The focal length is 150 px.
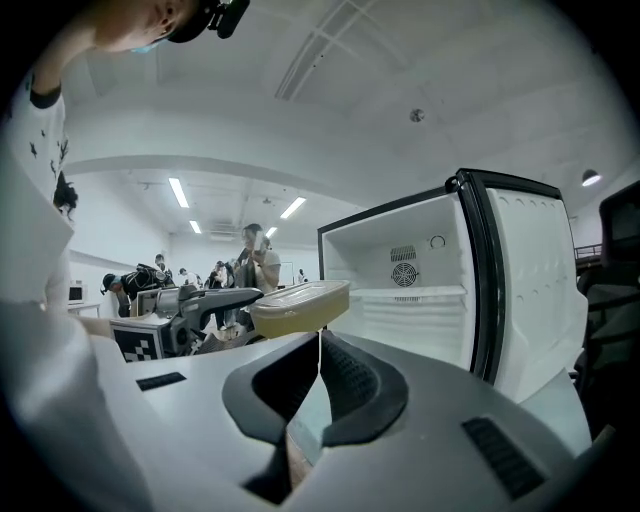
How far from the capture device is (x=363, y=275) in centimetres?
57.7

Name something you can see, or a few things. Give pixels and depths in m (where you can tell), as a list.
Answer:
- container [301, 306]: 0.180 m
- fridge [411, 289]

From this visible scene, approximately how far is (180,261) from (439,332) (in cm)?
597.3

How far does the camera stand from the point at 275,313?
168 mm

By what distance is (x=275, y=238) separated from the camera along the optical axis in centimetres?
486.5

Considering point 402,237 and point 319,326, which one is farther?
point 402,237

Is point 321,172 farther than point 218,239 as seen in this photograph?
No

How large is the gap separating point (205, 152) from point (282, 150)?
2.493 feet

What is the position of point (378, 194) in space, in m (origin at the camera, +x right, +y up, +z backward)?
(0.873, 0.945, -2.146)

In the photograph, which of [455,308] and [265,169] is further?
[265,169]

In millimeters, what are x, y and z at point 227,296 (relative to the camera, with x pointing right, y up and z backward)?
(-118, -51, -169)

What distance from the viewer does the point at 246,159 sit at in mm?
1179

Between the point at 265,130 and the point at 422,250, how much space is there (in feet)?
6.08

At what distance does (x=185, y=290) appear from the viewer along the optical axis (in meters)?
0.16

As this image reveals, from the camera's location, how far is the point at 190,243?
4082mm

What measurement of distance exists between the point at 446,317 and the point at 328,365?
0.47 meters

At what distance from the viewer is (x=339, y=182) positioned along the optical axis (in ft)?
5.80

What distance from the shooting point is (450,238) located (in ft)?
1.21
